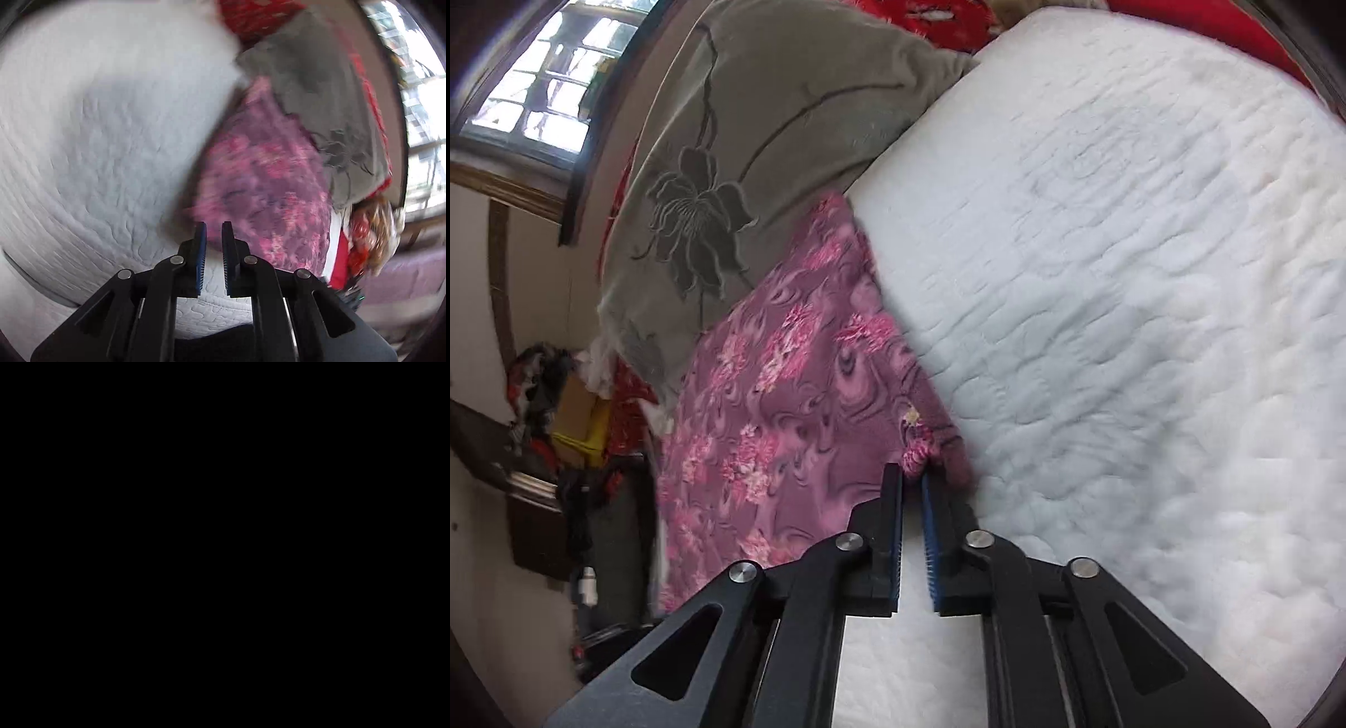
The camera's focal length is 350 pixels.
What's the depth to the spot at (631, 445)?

Roughly 0.808 m.

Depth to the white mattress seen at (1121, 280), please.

Approximately 0.096 m.

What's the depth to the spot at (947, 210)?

0.171 m, roughly.

